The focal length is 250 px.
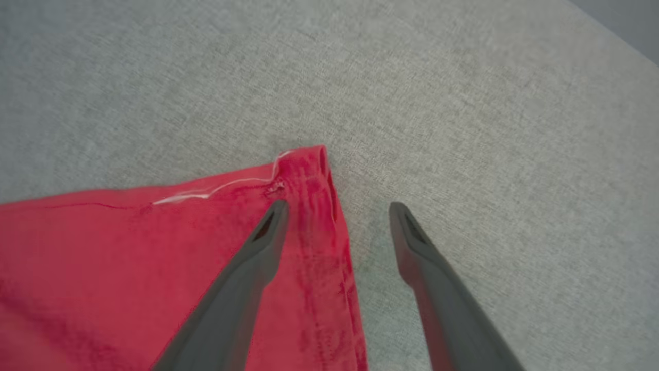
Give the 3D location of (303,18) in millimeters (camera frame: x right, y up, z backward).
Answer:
(-13, 86, -130)

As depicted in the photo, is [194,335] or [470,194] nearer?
[194,335]

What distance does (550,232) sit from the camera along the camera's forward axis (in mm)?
134

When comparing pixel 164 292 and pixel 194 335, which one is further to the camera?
pixel 164 292

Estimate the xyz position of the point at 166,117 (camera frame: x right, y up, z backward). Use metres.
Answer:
(-0.080, 0.033, -0.125)

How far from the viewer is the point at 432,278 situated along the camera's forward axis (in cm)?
7.2

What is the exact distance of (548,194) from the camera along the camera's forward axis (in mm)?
135

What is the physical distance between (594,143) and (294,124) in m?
0.171

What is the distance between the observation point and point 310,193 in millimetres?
115

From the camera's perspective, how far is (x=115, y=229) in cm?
11.9

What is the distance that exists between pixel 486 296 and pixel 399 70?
0.127 metres

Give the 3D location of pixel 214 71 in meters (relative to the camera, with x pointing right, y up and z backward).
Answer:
(-0.057, 0.057, -0.126)

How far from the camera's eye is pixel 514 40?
14.1cm

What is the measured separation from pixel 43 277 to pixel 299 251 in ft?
0.410

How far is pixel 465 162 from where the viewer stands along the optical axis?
0.435 ft

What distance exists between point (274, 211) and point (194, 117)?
7.1cm

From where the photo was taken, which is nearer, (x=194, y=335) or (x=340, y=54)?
(x=194, y=335)

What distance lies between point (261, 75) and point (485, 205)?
5.27 inches

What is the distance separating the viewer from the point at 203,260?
0.120m

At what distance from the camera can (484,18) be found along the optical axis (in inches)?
5.52

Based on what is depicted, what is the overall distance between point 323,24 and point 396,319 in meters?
0.157
